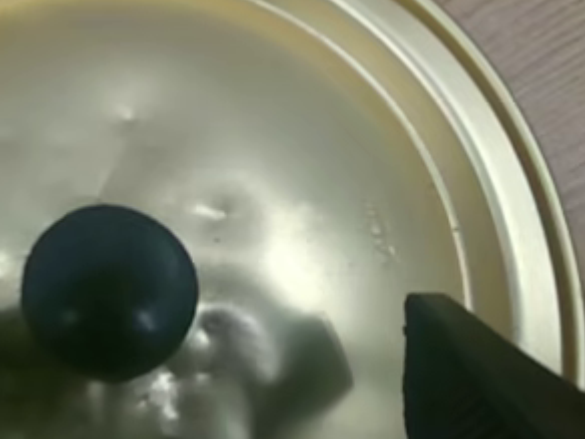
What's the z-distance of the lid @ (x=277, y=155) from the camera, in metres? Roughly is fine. It's roughly 0.15m from the lens.
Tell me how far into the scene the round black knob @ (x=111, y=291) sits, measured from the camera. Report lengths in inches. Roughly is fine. I'd estimate 4in.
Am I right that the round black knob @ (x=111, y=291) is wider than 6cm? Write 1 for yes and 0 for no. 0
